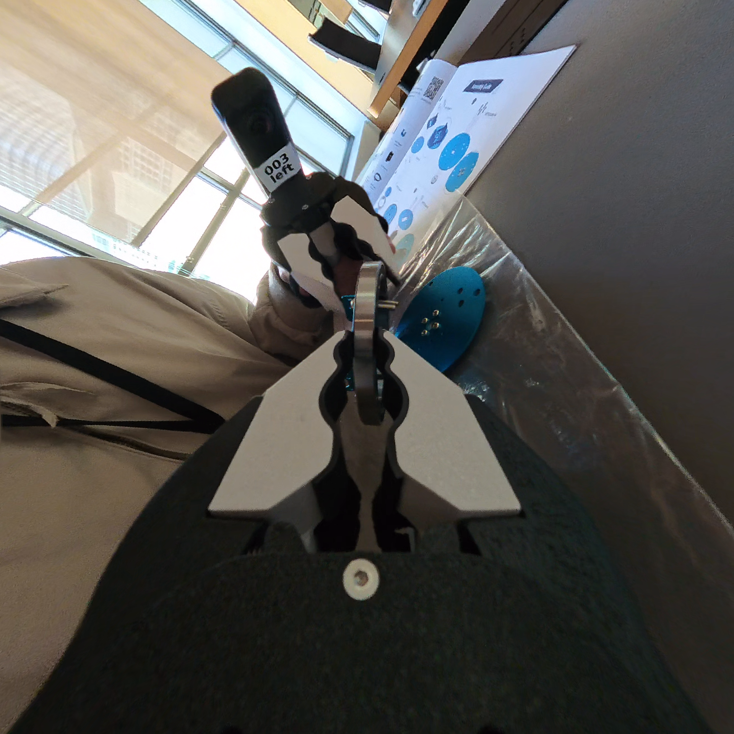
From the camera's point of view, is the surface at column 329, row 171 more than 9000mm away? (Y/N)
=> N
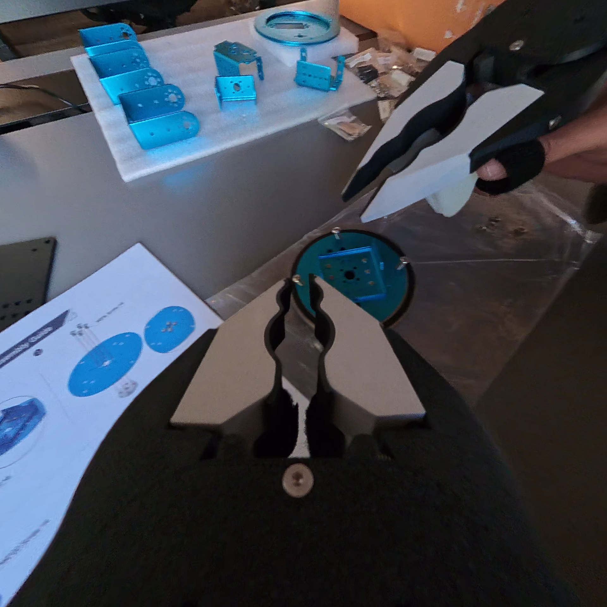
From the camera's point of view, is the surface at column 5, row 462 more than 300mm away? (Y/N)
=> N
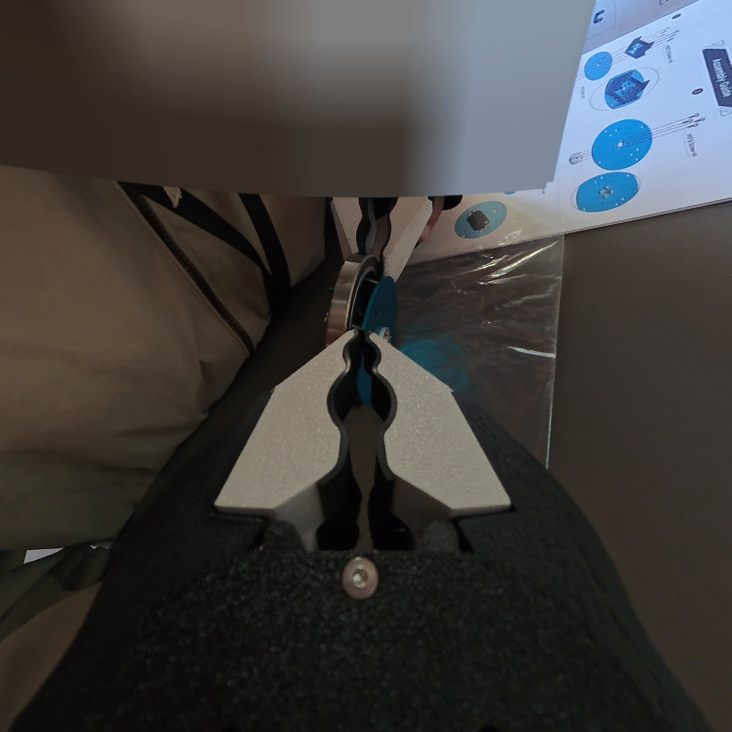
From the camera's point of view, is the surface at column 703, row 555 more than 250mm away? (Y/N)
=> N
